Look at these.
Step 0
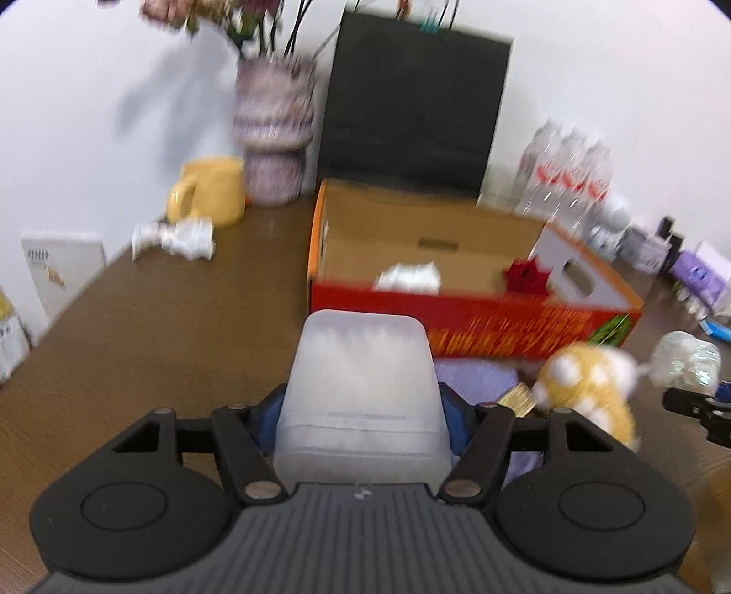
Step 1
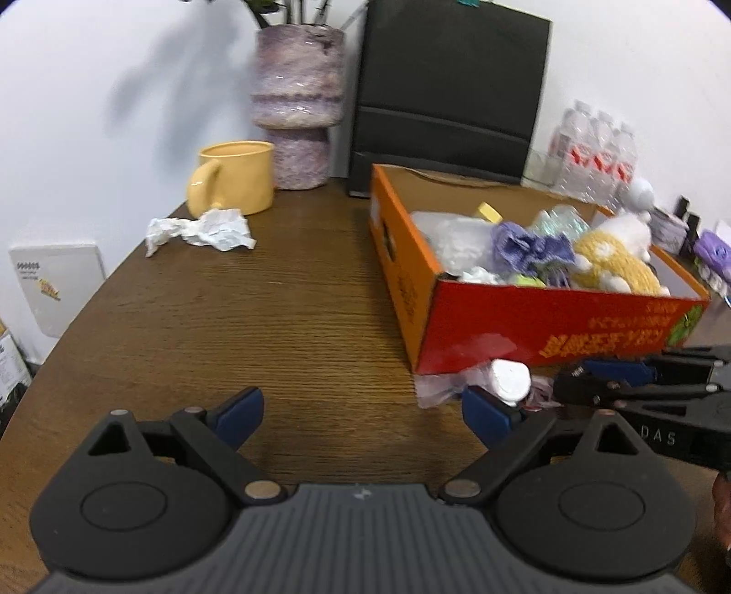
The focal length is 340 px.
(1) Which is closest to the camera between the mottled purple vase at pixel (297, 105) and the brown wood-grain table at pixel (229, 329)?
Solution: The brown wood-grain table.
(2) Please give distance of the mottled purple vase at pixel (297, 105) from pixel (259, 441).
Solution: 39.3 cm.
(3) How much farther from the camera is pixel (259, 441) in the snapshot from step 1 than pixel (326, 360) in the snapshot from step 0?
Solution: 2.4 cm.
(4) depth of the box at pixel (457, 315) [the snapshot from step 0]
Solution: 23.6 cm.
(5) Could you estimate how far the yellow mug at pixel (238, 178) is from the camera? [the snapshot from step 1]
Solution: 34.7 cm.
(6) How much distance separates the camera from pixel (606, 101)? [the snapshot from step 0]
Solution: 46.6 cm.
